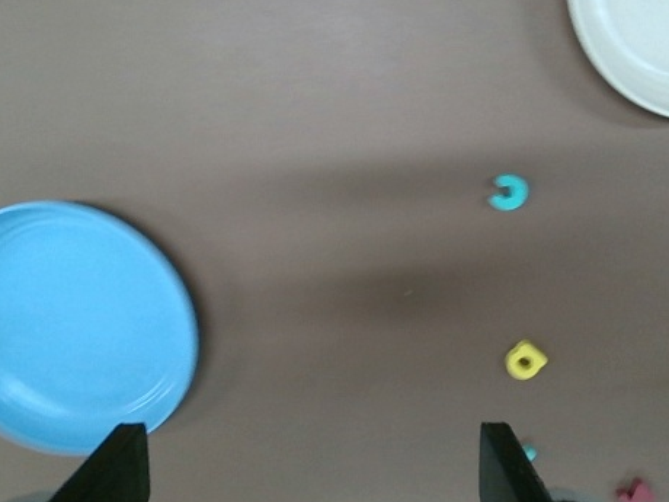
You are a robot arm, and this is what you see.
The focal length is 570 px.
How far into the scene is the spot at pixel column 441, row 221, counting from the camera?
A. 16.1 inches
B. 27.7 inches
A
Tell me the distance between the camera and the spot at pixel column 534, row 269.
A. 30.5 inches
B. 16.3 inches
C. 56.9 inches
B
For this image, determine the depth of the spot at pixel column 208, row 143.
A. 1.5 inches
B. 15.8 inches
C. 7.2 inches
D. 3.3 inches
B
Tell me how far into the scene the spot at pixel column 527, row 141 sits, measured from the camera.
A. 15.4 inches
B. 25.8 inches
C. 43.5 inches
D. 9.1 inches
A
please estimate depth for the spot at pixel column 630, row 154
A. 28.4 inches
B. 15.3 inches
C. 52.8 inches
B
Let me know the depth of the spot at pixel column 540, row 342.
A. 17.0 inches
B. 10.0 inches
A
